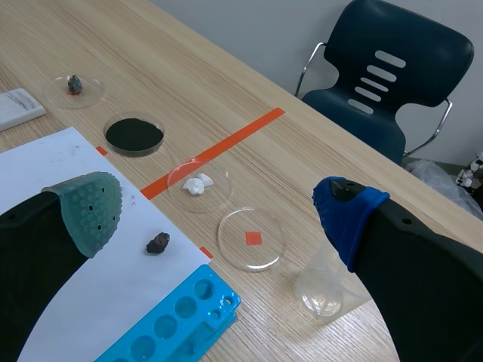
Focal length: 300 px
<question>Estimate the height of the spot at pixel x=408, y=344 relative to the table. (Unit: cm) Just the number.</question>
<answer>26.7</answer>
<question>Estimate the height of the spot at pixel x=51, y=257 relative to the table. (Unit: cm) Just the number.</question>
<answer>25.3</answer>
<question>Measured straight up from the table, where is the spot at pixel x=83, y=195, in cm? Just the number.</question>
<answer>25.6</answer>
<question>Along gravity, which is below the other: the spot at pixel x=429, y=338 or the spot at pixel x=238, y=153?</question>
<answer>spot at pixel x=238, y=153</answer>
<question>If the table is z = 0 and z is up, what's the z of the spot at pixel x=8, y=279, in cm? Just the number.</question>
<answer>26.2</answer>
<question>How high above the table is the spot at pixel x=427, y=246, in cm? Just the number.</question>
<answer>29.0</answer>
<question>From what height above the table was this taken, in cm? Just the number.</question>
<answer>34.5</answer>
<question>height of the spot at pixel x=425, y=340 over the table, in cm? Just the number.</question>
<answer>27.4</answer>
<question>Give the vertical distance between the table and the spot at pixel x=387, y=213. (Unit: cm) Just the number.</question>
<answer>28.2</answer>
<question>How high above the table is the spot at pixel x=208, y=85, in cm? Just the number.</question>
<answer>0.0</answer>
